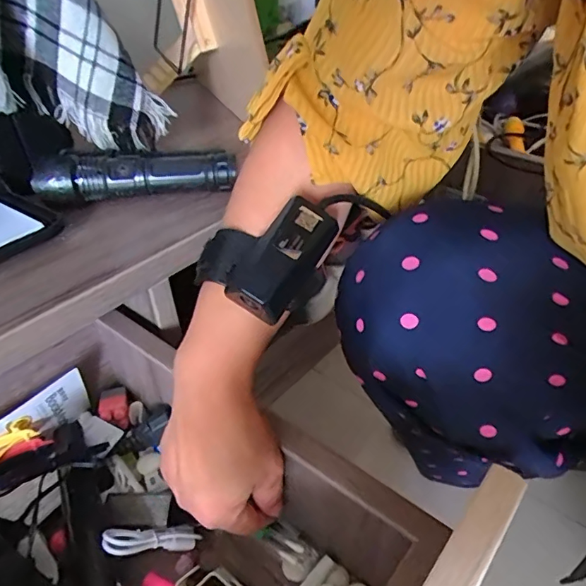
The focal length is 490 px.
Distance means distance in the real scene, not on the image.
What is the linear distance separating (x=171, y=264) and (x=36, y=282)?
0.095 meters

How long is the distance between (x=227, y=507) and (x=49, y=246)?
0.773ft

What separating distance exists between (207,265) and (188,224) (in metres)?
0.126

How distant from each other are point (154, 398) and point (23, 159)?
244 mm

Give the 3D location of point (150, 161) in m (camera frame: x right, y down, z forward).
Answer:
(-0.126, -0.116, 0.438)

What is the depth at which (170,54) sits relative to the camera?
62.3cm

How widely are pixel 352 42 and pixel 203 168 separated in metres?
0.207

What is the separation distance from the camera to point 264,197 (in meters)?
0.310

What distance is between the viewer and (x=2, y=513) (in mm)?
369

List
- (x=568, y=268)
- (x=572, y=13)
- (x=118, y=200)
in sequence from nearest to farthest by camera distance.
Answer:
(x=572, y=13), (x=568, y=268), (x=118, y=200)

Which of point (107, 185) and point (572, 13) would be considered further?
point (107, 185)

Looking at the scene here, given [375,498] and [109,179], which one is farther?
[109,179]

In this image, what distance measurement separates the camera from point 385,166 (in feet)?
1.028

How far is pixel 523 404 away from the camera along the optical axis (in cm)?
25.1

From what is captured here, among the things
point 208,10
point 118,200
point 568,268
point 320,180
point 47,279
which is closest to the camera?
point 568,268

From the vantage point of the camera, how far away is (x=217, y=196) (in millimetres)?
444

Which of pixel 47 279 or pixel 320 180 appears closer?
pixel 320 180

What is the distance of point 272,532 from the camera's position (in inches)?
14.12

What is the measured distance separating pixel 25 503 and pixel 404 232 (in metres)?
0.349

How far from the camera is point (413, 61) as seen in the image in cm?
24.4

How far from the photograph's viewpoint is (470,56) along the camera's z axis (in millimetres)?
250

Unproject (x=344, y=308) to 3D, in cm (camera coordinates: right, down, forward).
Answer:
(3.2, 0.9, 29.7)

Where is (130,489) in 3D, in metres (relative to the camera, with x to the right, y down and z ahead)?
(-0.130, 0.158, 0.389)
